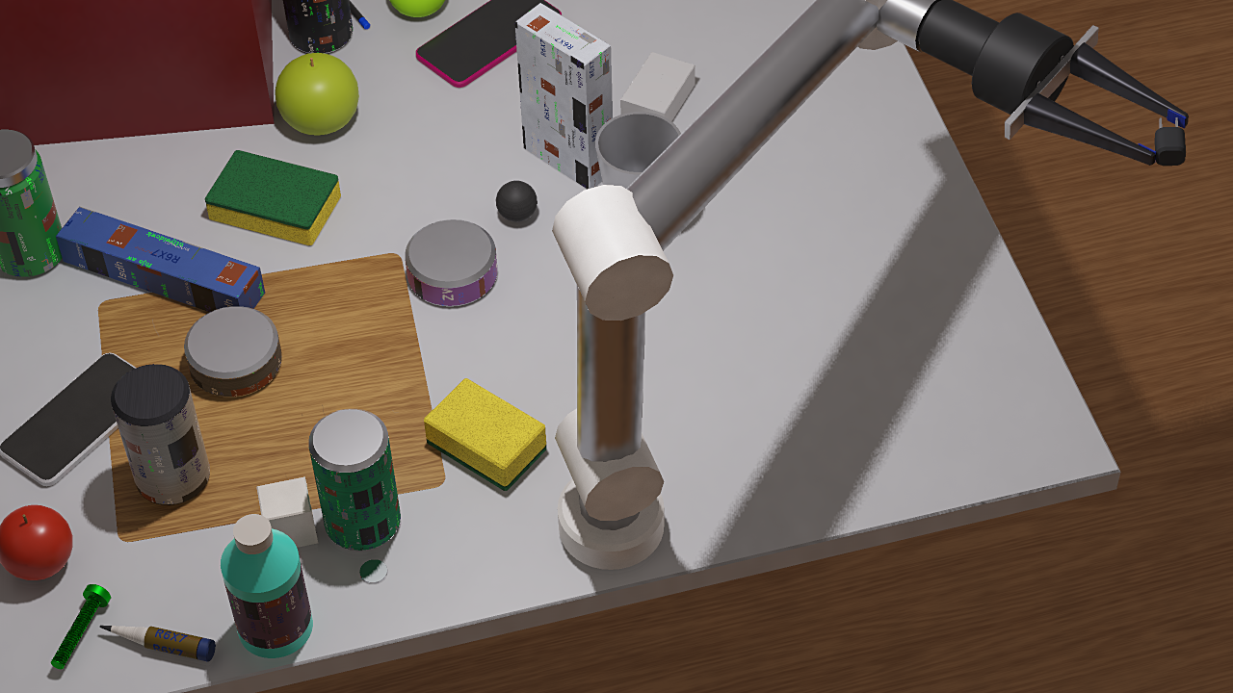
As for the phone located at [476, 41] and the bottle located at [266, 589], the farther away is the phone.
The range from the camera to the block located at [289, 509] is 1.96 meters.
The bolt located at [81, 623] has a depth from the camera of 1.94 meters.
Between pixel [764, 307] and pixel [626, 209], the one that lies farther from the camera is pixel [764, 307].
Measured from the camera, the closer of pixel [858, 629] and pixel [772, 122] is pixel [772, 122].
Measured from the camera, the closer of pixel [804, 605] and pixel [71, 542] is pixel [71, 542].
